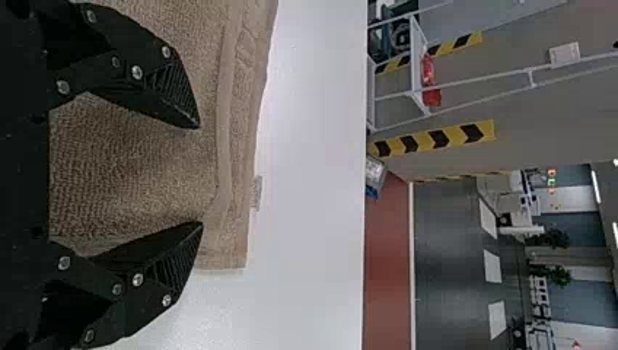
Estimate depth: the small tag near 255,193.

24 centimetres.

Estimate depth: the towel near 139,168.

17 centimetres.

Estimate depth: the spot at 433,137.

199 centimetres.

Estimate depth: the spot at 289,91.

29 centimetres.

Estimate depth: the spot at 580,203.

1018 centimetres.

Estimate depth: the spot at 499,64.

186 centimetres.

Guess how far the spot at 410,309 is from the lens.

259 centimetres.

So how far is the spot at 213,250 from the towel near 139,168?

7 centimetres.

